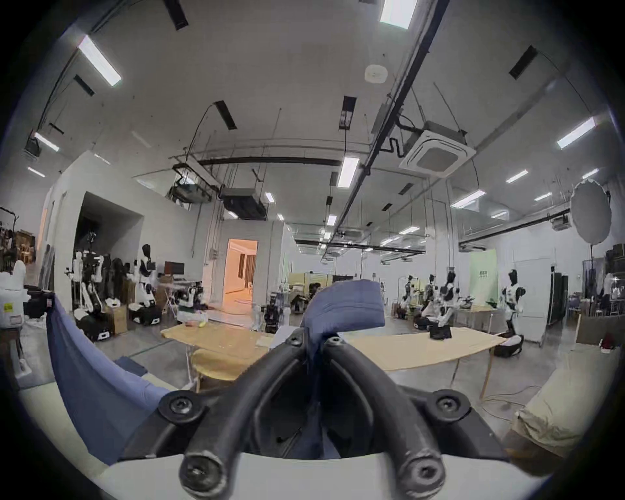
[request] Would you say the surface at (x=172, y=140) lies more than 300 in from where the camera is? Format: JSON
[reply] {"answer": false}
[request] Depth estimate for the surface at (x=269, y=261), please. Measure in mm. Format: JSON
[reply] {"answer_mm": 6221}
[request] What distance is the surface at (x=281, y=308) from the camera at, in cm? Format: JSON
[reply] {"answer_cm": 263.3}
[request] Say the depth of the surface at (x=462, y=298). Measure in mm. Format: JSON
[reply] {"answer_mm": 3112}
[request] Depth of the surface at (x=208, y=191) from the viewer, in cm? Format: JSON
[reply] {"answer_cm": 537.3}
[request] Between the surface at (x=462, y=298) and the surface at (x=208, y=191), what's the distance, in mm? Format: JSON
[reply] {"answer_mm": 7773}
